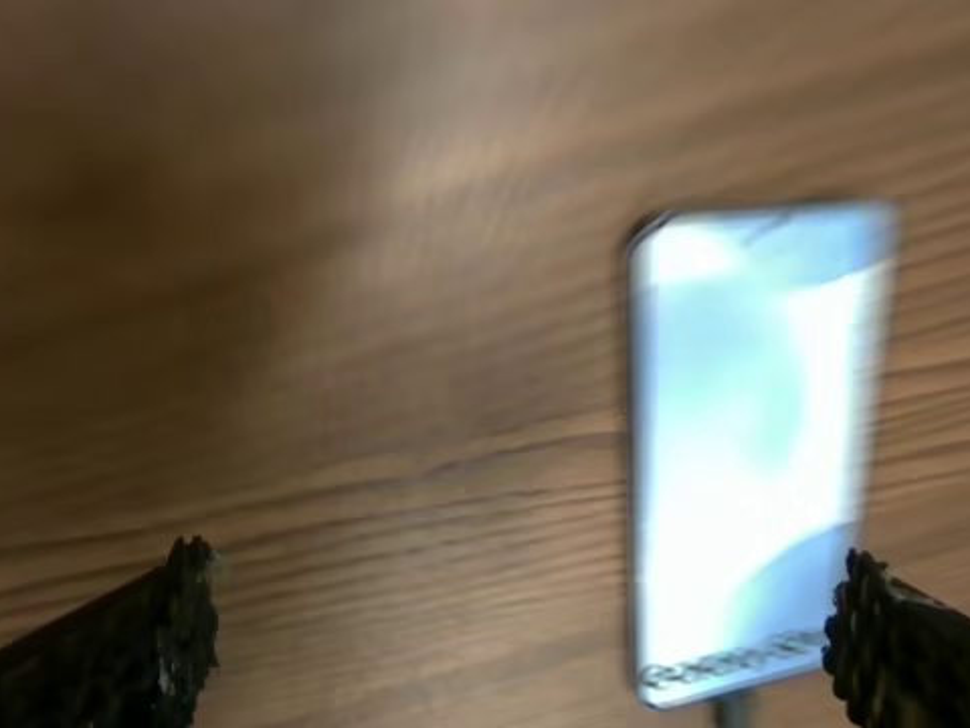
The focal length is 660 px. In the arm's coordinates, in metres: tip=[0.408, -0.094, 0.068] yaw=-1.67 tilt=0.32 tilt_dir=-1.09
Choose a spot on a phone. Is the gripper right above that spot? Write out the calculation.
Phone: at (756, 282)
Where the gripper would land: (443, 407)
Error right in the image ~ 0.086 m
Error up in the image ~ 0.032 m
Image right, in the arm's axes = (cos(yaw), sin(yaw)) = (cos(-1.67), sin(-1.67)) = (-0.099, -0.995)
Image up, in the arm's axes = (-sin(yaw), cos(yaw)) = (0.995, -0.099)
Move = error right * image right + error up * image up = 0.086 * (-0.099, -0.995) + 0.032 * (0.995, -0.099) = (0.023, -0.089) m
New position = tip + move = (0.408, -0.094) + (0.023, -0.089) = (0.431, -0.183) m
Length of the move = sqrt(0.023**2 + (-0.089)**2) = 0.092 m
Lined up (within 0.02 m)? 0.092 >= 0.02, so no
